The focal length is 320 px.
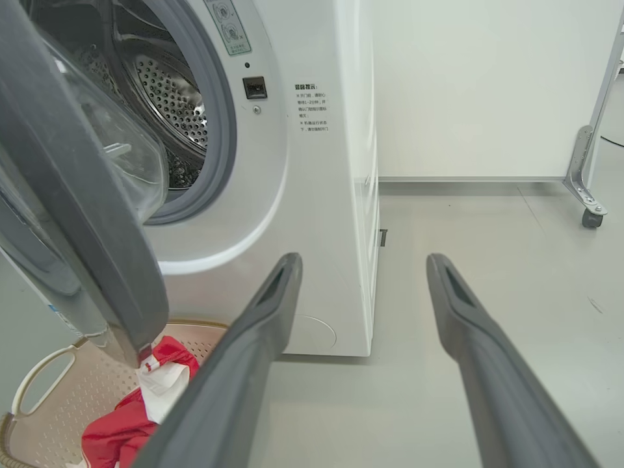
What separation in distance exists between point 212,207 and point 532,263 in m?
0.705

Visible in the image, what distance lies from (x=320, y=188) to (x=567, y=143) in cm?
84.6

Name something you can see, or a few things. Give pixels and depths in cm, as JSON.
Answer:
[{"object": "washing machine", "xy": [318, 195], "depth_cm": 35.8}, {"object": "clothes", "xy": [123, 423], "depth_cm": 43.8}, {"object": "basket", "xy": [52, 390], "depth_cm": 46.7}, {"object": "door", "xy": [65, 195], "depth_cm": 14.7}, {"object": "castor", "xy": [588, 214], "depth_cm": 74.3}]

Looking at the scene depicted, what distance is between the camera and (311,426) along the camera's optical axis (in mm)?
486

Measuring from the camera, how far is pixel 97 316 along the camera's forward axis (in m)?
0.205

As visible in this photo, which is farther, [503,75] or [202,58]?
[503,75]

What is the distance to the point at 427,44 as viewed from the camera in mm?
735

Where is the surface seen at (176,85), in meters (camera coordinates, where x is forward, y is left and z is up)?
(0.698, 0.283, 0.312)

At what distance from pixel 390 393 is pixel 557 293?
0.423 metres

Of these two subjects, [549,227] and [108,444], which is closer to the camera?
[108,444]

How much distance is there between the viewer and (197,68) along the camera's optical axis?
0.318 metres

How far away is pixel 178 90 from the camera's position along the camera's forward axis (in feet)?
2.303

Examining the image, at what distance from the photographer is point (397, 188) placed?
1.076 meters

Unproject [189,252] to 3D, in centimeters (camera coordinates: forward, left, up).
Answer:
(47.7, 17.3, -2.7)

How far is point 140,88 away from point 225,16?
531 mm

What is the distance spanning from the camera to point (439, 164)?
0.925 meters

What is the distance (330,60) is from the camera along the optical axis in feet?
0.899

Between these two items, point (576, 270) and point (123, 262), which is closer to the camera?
point (123, 262)
